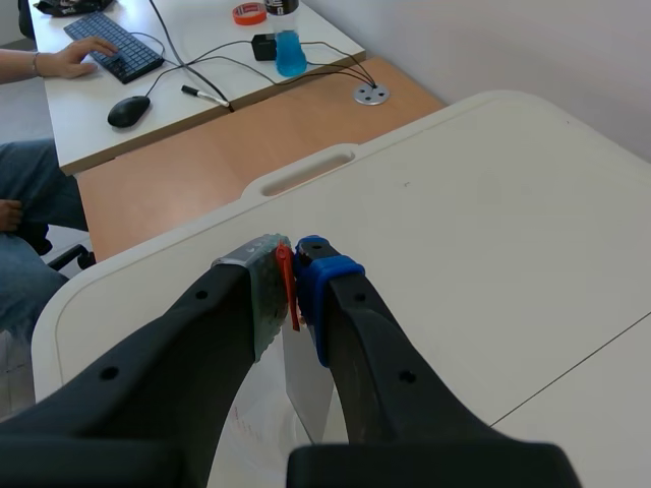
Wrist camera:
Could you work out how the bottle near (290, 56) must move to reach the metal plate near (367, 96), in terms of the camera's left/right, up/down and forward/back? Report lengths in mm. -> Right: 165 millimetres, down: 102 millimetres, back: 39 millimetres.
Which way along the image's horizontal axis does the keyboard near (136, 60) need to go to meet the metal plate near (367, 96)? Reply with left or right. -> Right.
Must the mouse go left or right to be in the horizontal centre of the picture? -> Right.
